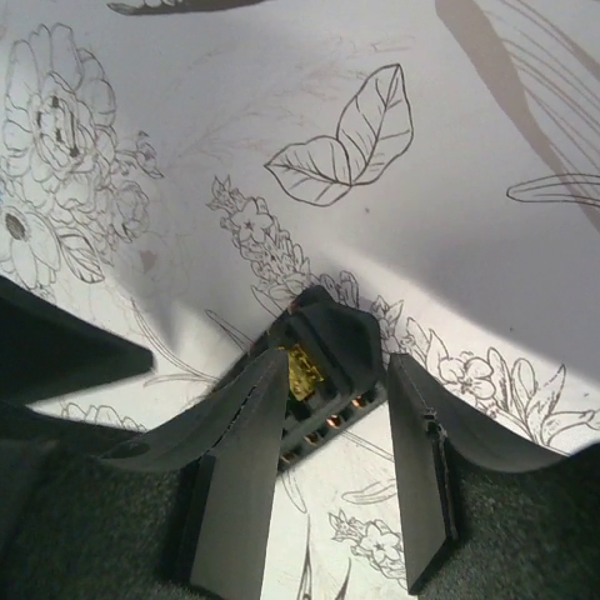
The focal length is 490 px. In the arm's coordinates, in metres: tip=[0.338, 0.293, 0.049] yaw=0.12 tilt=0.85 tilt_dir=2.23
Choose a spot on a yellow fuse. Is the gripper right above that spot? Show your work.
Yellow fuse: at (305, 374)
Going straight down, the gripper lands at: (379, 336)
Offset right in the image ≈ -0.021 m
Offset up in the image ≈ -0.013 m
Image right, in the arm's axes = (cos(yaw), sin(yaw)) = (cos(0.12), sin(0.12)) = (0.993, 0.120)
Image up, in the arm's axes = (-sin(yaw), cos(yaw)) = (-0.120, 0.993)
Move = offset right * image right + offset up * image up = -0.021 * (0.993, 0.120) + (-0.013) * (-0.120, 0.993) = (-0.019, -0.015) m
New position = tip + move = (0.338, 0.293) + (-0.019, -0.015) = (0.319, 0.278) m
Length of the move = sqrt((-0.019)^2 + (-0.015)^2) = 0.024 m
Lined up (within 0.02 m)? 0.024 >= 0.02, so no
